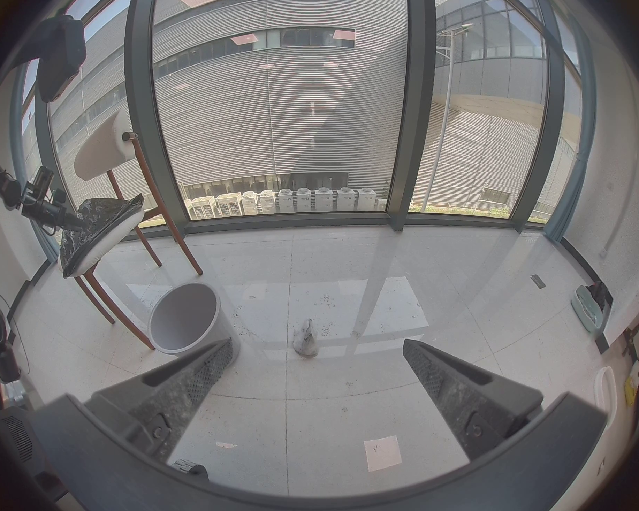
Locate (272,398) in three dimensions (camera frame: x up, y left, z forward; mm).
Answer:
(-434, 143, 449)

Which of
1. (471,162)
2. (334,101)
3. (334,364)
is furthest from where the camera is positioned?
(471,162)

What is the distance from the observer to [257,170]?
3.136 ft

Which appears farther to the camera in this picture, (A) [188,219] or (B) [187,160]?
(A) [188,219]

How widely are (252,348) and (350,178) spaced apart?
1005mm

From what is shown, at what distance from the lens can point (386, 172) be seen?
100.7cm

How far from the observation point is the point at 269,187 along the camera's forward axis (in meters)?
1.03

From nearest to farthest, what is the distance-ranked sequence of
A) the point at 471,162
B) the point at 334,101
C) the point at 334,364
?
1. the point at 334,364
2. the point at 334,101
3. the point at 471,162

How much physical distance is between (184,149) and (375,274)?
127.0 centimetres

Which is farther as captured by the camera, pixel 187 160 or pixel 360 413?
pixel 187 160

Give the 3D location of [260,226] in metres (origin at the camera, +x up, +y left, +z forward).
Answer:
(0.190, 0.380, 1.125)

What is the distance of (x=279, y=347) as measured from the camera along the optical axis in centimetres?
58.2

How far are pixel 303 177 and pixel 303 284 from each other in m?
0.62

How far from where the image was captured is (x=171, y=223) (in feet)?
2.02

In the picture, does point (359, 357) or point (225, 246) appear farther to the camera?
point (225, 246)

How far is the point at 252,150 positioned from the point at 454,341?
1321 millimetres

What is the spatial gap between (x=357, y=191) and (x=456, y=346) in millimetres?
966

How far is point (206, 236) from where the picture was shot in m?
1.09

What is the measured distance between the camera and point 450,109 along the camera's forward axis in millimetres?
737

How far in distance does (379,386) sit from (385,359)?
9.7 centimetres

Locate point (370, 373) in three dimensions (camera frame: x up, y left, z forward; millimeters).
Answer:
(-382, -164, 509)

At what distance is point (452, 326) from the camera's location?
61.1 centimetres

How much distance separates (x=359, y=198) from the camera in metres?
1.11
